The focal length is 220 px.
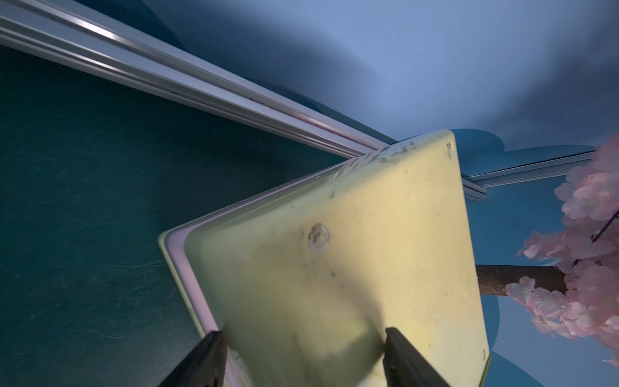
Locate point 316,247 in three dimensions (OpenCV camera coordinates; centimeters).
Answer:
(0.3, 1.5, 7.7)

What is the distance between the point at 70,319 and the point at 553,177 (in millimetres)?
915

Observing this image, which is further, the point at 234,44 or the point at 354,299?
the point at 234,44

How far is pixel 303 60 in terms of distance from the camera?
250 millimetres

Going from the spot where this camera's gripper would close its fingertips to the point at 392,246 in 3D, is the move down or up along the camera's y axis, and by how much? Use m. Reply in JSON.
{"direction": "up", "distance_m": 0.030}

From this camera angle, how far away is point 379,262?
0.096 m

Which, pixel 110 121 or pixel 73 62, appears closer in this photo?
pixel 73 62

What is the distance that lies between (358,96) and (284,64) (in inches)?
4.46

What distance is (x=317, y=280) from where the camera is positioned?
0.251 ft

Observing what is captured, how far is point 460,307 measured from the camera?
0.147 m

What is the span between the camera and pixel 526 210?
1.909 feet

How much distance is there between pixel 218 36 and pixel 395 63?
0.197m

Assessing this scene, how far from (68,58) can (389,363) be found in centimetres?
27.0

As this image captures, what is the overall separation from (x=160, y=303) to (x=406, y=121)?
1.386 feet

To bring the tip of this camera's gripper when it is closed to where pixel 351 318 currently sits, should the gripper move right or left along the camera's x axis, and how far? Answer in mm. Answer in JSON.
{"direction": "right", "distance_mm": 17}

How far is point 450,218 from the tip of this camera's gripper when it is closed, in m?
0.111

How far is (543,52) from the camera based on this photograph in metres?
0.239

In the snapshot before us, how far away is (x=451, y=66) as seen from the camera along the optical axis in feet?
0.848

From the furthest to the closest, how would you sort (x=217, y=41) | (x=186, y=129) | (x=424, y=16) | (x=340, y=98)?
(x=340, y=98) → (x=186, y=129) → (x=217, y=41) → (x=424, y=16)

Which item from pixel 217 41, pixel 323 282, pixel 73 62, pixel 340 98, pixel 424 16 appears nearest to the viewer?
pixel 323 282

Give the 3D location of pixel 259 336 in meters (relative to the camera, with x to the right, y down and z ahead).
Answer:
(-0.016, 0.042, 0.072)

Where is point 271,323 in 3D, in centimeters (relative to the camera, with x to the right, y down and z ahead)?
(-1.1, 3.7, 7.1)

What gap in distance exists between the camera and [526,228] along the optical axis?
0.575 meters

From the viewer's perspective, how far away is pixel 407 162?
11.1 centimetres

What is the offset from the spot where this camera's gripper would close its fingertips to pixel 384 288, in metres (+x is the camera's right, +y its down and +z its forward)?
(0.035, -0.014, 0.002)

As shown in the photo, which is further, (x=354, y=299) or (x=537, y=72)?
(x=537, y=72)

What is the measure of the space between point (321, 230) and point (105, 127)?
0.263 m
